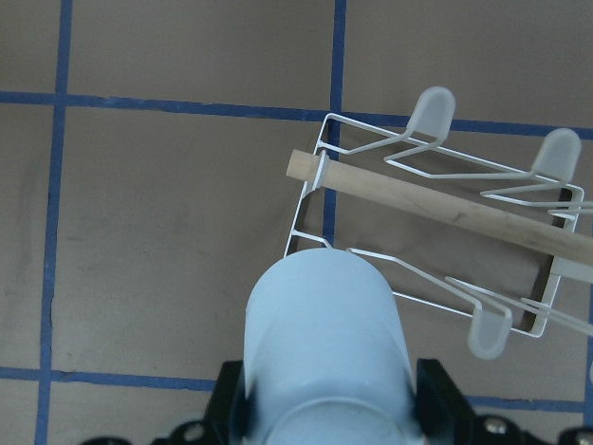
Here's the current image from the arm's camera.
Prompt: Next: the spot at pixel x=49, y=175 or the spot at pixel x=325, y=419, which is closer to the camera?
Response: the spot at pixel x=325, y=419

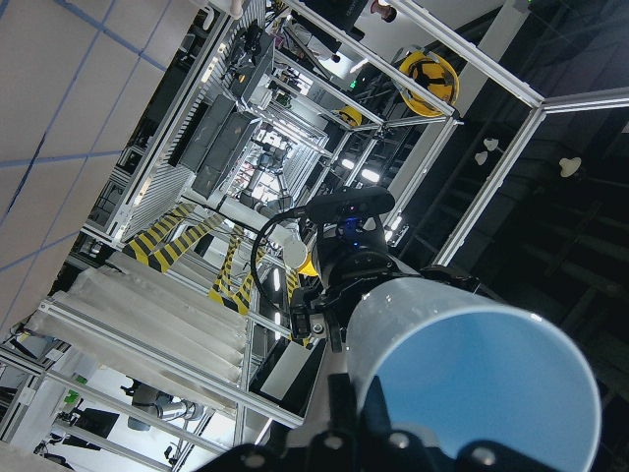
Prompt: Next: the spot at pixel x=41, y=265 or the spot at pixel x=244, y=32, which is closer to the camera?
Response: the spot at pixel x=41, y=265

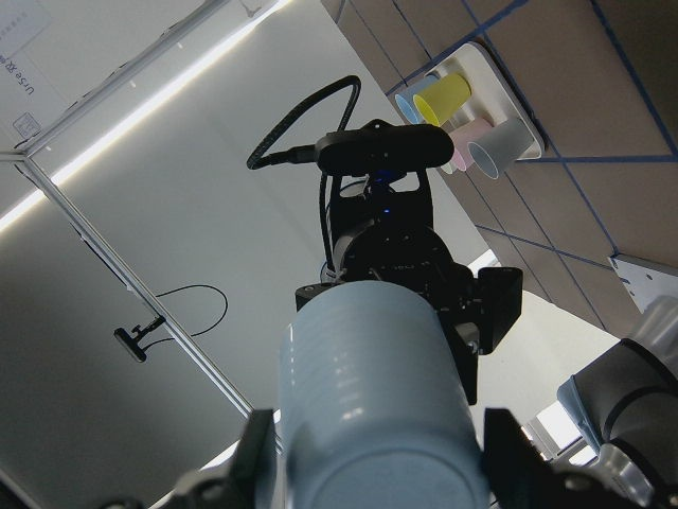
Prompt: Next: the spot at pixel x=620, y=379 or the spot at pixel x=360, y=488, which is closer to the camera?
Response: the spot at pixel x=360, y=488

